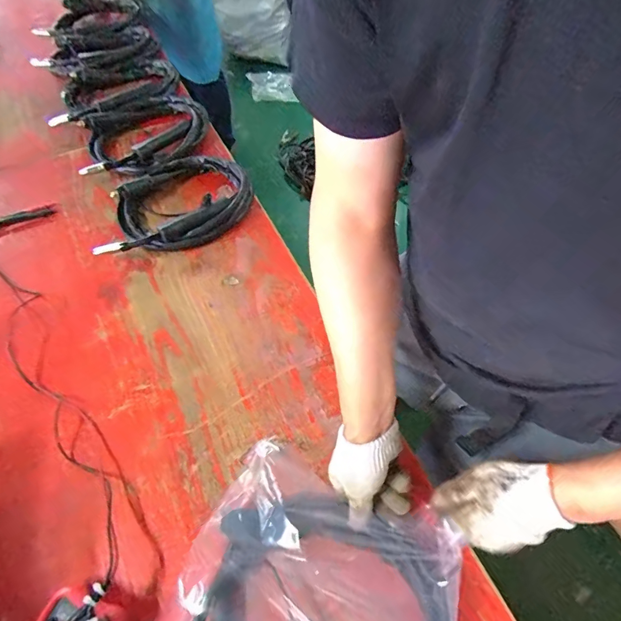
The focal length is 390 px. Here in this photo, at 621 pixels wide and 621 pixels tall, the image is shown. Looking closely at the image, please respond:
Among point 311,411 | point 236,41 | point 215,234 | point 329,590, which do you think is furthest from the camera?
point 236,41

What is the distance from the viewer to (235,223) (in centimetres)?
79.3

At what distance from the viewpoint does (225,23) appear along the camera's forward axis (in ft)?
6.733

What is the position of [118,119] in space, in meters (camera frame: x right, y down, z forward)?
(-0.469, -0.465, 0.952)

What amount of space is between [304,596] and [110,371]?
0.433 meters

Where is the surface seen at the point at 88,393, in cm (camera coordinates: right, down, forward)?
(-34.8, 13.0, 59.9)

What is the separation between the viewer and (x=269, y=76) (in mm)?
2379

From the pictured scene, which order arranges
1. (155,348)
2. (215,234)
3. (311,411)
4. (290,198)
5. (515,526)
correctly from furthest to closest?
(290,198), (215,234), (155,348), (311,411), (515,526)

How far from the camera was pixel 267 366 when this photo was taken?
2.086 ft

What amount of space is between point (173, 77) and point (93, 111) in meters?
0.245

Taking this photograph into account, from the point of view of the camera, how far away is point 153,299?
71.8 centimetres

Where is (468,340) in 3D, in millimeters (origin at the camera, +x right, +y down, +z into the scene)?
(159, 30, 396)

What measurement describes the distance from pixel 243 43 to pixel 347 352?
241.3cm

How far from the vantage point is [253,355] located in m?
0.645

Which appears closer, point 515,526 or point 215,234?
point 515,526

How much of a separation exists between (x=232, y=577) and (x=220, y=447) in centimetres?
16.5

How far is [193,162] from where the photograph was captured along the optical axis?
85.9 cm

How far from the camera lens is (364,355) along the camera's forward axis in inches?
16.30

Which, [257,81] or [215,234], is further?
[257,81]

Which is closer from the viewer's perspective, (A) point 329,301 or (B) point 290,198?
(A) point 329,301

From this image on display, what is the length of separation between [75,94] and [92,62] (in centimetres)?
16.0

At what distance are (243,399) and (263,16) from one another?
8.134 feet

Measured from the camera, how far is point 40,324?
0.635 metres
